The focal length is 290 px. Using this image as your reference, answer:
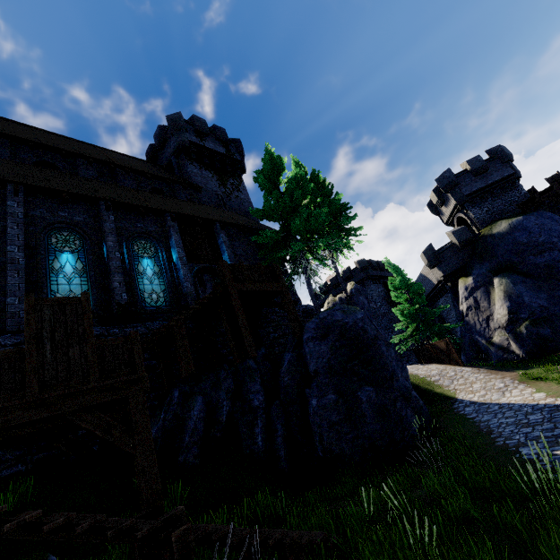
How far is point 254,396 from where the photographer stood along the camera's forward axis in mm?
11042

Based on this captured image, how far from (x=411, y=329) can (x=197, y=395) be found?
22678 millimetres

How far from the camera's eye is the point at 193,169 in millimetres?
23803

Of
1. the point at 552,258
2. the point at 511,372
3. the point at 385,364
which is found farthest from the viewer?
the point at 552,258

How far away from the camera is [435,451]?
379 inches

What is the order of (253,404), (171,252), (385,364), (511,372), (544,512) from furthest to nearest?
(511,372), (171,252), (385,364), (253,404), (544,512)

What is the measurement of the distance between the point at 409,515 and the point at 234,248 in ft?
47.4

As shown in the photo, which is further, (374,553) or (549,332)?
(549,332)

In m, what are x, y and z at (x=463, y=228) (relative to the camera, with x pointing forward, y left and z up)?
(26.62, -17.12, 4.86)

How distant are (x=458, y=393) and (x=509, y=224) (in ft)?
54.3

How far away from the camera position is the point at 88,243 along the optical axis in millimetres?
11876

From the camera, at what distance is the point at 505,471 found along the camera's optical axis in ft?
23.4

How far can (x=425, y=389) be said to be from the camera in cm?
1773

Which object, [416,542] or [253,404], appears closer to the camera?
[416,542]

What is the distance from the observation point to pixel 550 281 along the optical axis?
20102 mm

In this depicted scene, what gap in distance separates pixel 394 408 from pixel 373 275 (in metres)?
34.4

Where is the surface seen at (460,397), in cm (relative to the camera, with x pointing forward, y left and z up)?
(1516, -951, -620)

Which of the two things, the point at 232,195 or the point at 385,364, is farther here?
the point at 232,195

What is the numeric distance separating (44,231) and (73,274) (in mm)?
2000

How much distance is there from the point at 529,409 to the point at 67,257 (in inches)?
720

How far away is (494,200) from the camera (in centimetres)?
2717

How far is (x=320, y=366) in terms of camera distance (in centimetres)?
1165

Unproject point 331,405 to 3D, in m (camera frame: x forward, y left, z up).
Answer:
(11.23, -1.99, -4.90)
